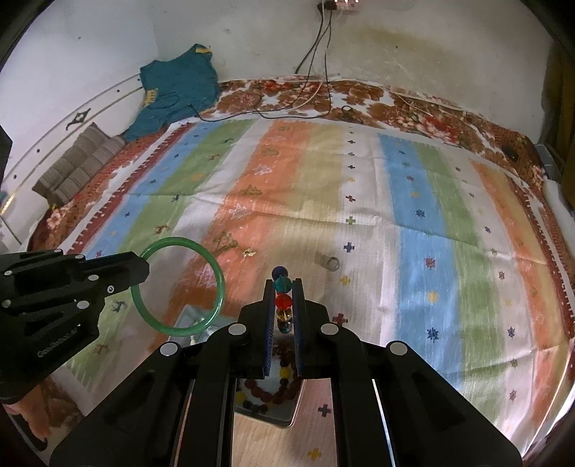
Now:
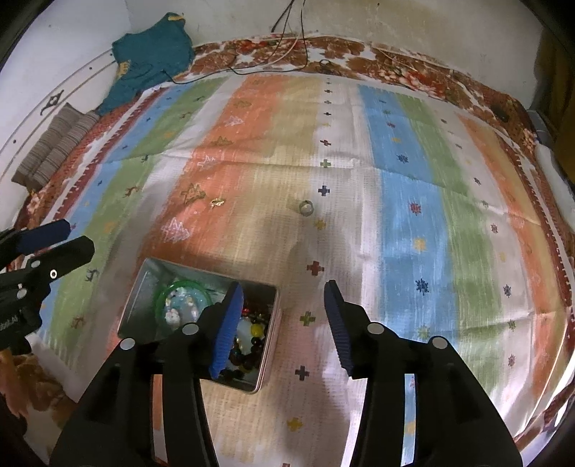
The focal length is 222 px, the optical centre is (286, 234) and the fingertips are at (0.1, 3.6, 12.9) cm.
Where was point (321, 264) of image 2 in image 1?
[345, 316]
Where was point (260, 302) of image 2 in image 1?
[290, 350]
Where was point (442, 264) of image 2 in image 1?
[452, 314]
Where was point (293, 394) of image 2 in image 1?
[315, 428]
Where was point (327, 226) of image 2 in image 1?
[351, 282]
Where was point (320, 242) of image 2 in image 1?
[344, 296]
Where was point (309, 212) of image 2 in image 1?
[335, 268]
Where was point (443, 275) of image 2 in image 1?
[452, 323]
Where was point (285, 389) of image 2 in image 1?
[308, 424]
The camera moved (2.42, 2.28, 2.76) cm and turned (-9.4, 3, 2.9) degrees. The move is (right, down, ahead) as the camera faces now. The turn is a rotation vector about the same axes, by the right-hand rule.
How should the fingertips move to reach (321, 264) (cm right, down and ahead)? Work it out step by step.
In image 1: (345, 316)
Lens distortion: too large to triangulate
Depth ≈ 24.6 cm
Right of the camera = (x - centre x) × depth / focal length = (321 - 286) × 24.6 / 222 = 3.9 cm
Down from the camera = (y - centre y) × depth / focal length = (264 - 234) × 24.6 / 222 = 3.3 cm
From the fingertips = (right, down, depth) - fingertips = (3.9, 3.3, 24.6) - (0.1, 3.6, 12.9) = (3.8, -0.3, 11.7) cm
Between the fingers? no
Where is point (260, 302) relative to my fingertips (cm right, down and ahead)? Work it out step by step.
In image 1: (290, 350)
Lens distortion: too large to triangulate
Depth ≈ 21.2 cm
Right of the camera ≈ -2.7 cm
Down from the camera ≈ 6.7 cm
From the fingertips = (right, down, depth) - fingertips = (-2.7, 6.7, 21.2) - (0.1, 3.6, 12.9) = (-2.8, 3.1, 8.3) cm
Between the fingers? no
